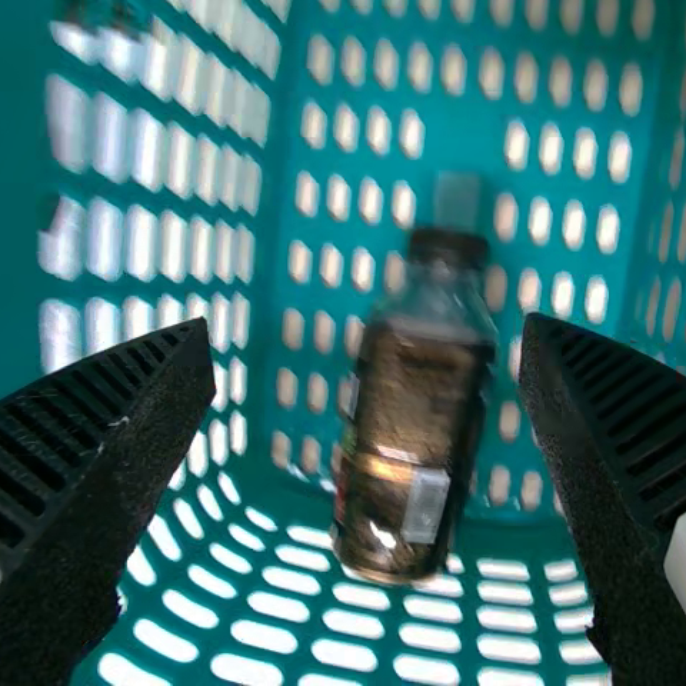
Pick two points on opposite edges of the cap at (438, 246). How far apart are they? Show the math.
True span ~ 3.6 cm
Endpoints: (409, 243), (488, 253)
Apparent span = sqrt((488 - 409)**2 + (253 - 243)**2) = 80 px
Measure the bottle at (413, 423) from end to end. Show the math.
True span ~ 16.1 cm
Endpoints: (386, 583), (446, 230)
Apparent span = sqrt((446 - 386)**2 + (583 - 230)**2) = 358 px
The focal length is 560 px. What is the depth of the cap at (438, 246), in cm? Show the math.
Depth = focal length * true span / apparent span = 560 * 3.6 / 80 = 25.2 cm
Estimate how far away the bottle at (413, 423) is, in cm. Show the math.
Depth = focal length * true span / apparent span = 560 * 16.1 / 358 = 25.2 cm
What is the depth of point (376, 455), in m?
0.24
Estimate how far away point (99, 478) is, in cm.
8.6
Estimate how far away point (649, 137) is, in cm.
28.4
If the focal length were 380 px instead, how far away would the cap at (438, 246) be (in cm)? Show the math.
Depth = focal length * true span / apparent span = 380 * 3.6 / 80 = 17.1 cm
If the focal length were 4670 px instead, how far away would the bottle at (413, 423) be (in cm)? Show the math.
Depth = focal length * true span / apparent span = 4670 * 16.1 / 358 = 210.0 cm
